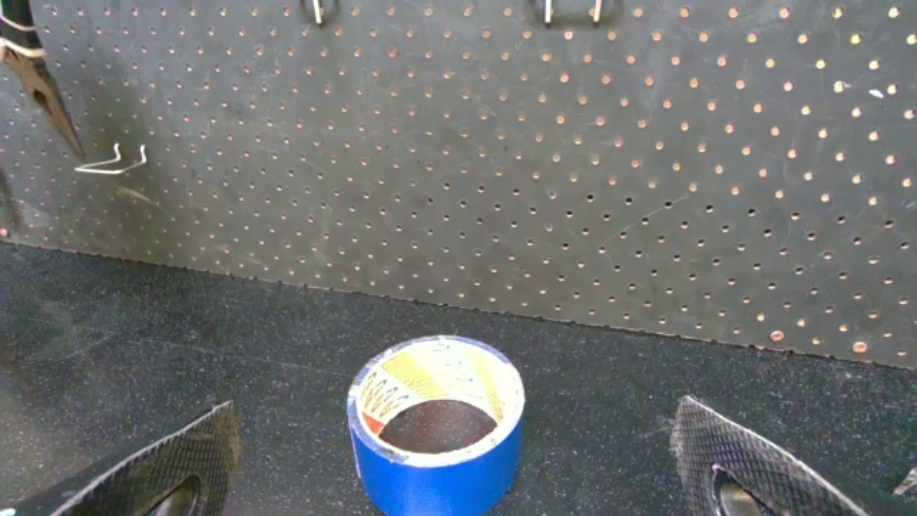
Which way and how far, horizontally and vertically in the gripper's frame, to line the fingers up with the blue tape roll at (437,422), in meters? Left: 0.014 meters; down: 0.150 meters.
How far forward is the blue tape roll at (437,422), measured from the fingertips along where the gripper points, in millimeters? 135 millimeters.
